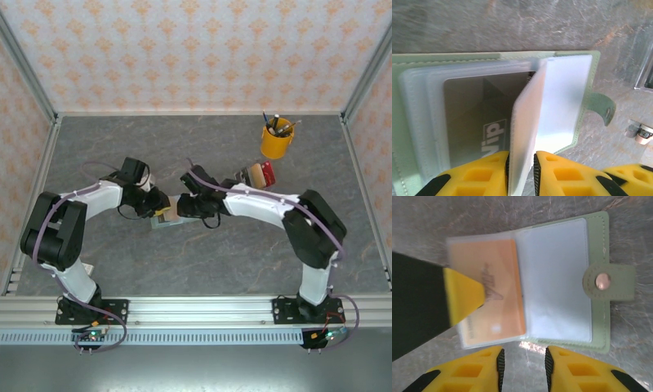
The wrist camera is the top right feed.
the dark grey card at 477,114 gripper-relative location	Left by 1.1 inches, then up by 0.8 inches, then forward by 0.5 inches.
